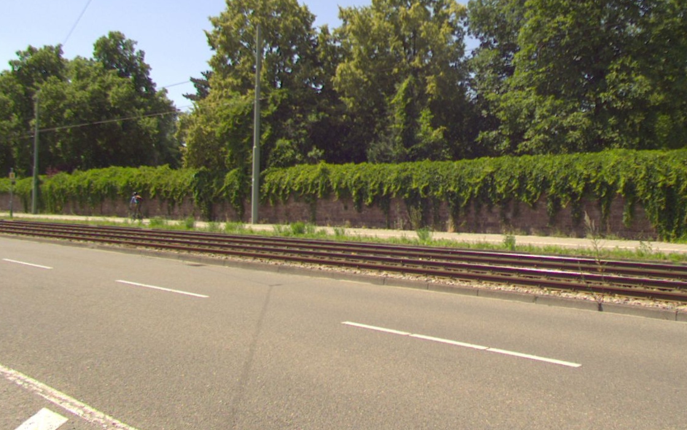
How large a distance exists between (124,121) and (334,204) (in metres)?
35.0

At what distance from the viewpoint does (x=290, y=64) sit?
136 feet

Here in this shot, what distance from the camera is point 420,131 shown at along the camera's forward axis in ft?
101

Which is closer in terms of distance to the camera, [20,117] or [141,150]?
[141,150]

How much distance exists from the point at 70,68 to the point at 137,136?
19011 mm

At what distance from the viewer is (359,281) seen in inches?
452

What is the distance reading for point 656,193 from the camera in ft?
62.0

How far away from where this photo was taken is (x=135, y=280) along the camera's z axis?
1210 cm

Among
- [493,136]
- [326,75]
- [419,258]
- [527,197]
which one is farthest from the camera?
[326,75]

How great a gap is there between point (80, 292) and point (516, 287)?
7.28 metres

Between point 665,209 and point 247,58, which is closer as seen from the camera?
point 665,209

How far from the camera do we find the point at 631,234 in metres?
19.8

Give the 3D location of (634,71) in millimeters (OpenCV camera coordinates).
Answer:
(11026, -5264, 22068)

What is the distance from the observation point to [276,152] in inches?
1343

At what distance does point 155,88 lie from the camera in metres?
68.0

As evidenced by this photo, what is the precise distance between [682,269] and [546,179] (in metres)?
8.95

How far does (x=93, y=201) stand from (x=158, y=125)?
65.9 feet

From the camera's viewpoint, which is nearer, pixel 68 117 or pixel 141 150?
pixel 68 117

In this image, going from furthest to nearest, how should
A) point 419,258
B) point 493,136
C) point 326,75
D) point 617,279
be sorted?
1. point 326,75
2. point 493,136
3. point 419,258
4. point 617,279

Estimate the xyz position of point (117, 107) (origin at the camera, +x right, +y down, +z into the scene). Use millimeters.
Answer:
(-19515, -9164, 54919)

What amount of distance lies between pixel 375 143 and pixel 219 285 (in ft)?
86.1

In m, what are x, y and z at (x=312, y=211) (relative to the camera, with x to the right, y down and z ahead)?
(-1.47, -0.23, 31.02)

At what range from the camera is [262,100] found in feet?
117
